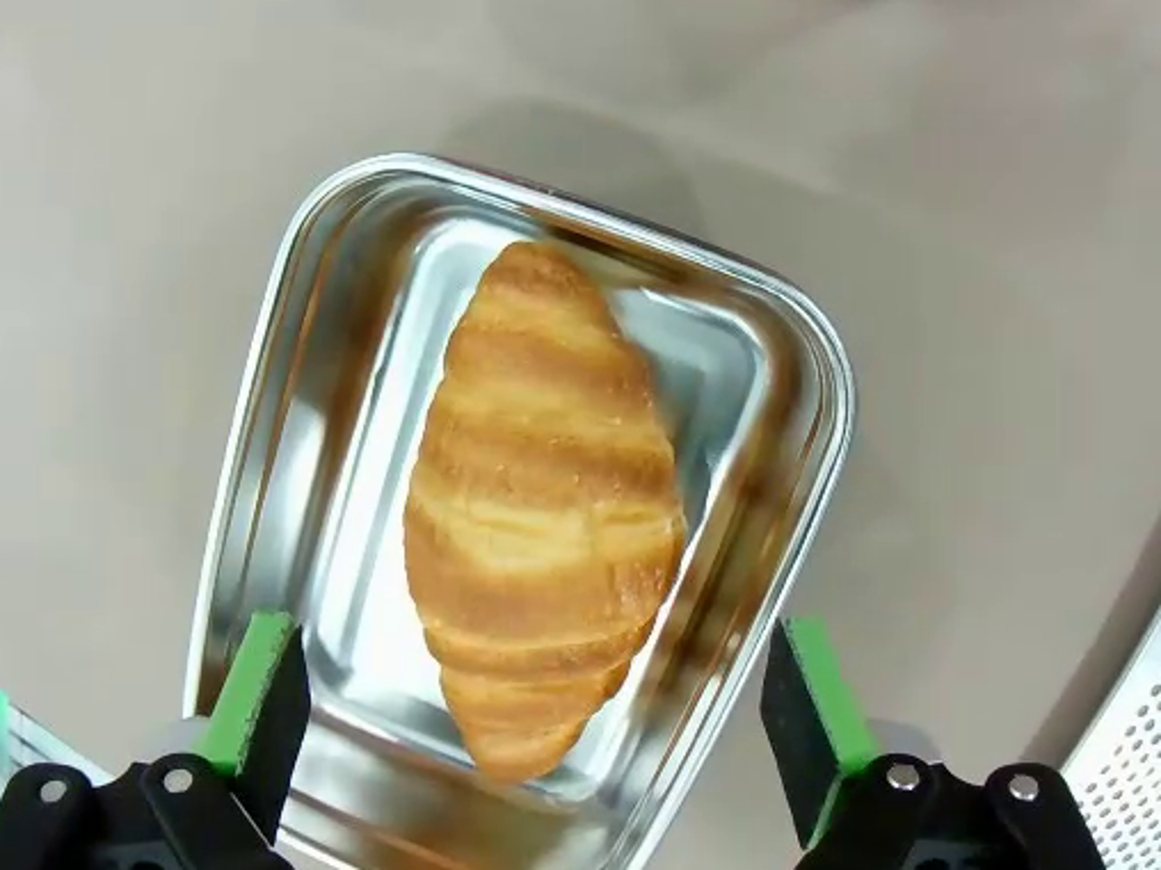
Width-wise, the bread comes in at 6.7 cm.
